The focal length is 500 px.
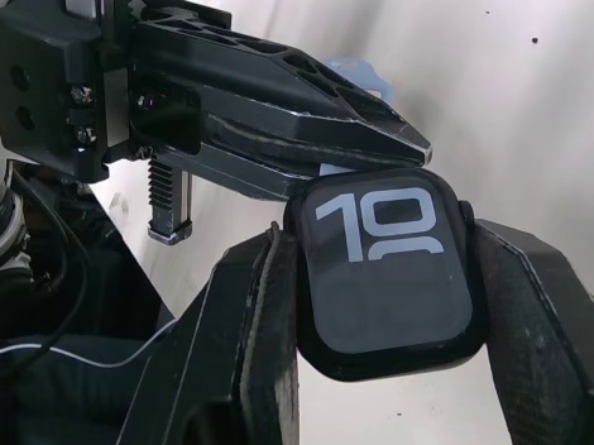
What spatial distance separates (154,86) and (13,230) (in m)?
0.235

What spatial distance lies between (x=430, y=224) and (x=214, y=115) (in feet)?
0.174

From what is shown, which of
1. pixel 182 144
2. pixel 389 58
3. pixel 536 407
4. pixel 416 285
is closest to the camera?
pixel 536 407

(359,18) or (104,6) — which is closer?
(104,6)

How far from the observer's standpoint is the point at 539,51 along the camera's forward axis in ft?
0.490

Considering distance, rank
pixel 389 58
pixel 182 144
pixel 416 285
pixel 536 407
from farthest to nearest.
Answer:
pixel 389 58 > pixel 182 144 > pixel 416 285 > pixel 536 407

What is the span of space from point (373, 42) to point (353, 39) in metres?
0.014

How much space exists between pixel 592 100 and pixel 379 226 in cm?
8.8

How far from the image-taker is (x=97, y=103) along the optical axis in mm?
109

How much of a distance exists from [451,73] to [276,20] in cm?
13.6

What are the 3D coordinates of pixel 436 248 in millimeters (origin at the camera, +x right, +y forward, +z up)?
(26, 92, -5)

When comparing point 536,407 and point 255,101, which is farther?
point 255,101

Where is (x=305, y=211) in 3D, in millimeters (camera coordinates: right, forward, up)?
(2, 98, 2)

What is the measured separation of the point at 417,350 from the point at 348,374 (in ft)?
0.041

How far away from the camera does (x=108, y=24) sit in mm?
104

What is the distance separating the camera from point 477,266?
0.302ft

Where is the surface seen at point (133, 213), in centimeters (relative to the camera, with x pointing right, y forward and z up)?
(-13.0, 40.0, 0.8)

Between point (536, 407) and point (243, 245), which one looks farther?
point (243, 245)

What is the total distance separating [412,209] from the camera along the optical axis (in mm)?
96

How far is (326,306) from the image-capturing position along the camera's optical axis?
89 mm

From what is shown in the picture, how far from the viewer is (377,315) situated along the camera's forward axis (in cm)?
8.7

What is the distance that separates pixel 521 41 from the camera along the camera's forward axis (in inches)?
6.08

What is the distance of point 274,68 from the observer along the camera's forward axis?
101mm
